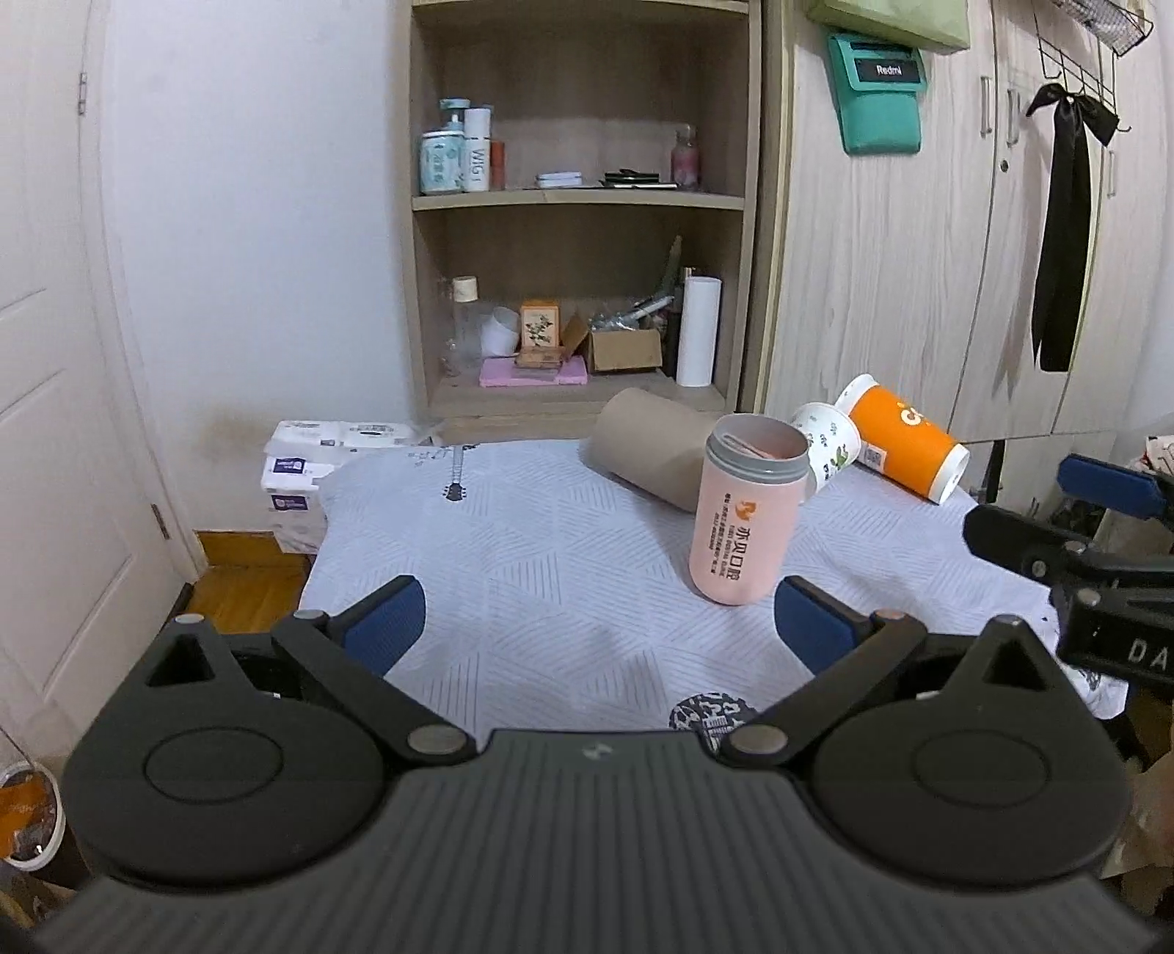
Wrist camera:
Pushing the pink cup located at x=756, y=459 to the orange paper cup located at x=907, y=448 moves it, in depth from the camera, farther
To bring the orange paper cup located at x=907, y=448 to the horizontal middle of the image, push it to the left.
